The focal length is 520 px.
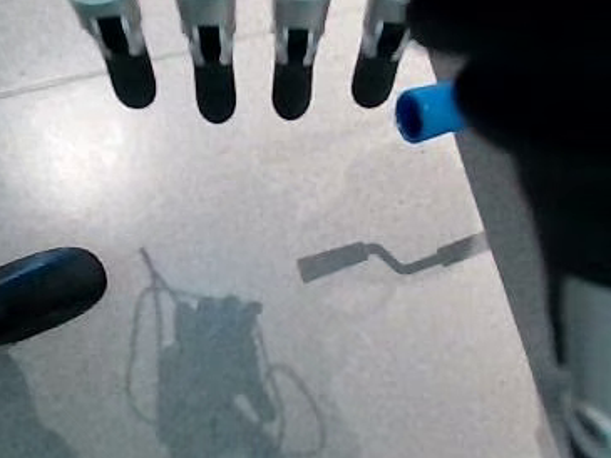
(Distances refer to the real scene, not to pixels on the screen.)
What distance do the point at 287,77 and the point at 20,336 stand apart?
398 mm

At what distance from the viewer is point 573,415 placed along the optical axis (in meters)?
0.110

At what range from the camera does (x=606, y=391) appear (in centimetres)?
9.9

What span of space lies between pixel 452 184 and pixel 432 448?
12.81 inches

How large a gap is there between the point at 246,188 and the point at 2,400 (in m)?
0.321

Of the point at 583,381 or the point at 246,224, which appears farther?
the point at 246,224

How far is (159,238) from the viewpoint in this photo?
530 mm

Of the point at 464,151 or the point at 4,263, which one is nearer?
the point at 4,263

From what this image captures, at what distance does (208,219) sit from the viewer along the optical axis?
551mm

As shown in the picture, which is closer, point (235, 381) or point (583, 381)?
point (583, 381)

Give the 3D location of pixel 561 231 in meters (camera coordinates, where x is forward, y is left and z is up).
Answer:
(0.087, -0.041, -0.001)

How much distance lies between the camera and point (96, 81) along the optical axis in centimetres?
53.4

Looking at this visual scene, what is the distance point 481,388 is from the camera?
640 mm

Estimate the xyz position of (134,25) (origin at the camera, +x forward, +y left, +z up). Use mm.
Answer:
(140, 45, 53)

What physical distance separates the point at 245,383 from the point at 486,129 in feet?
1.604

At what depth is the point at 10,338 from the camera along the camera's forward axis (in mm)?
446

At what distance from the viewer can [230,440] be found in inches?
20.39

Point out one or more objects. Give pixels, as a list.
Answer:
- blue grip (431, 112)
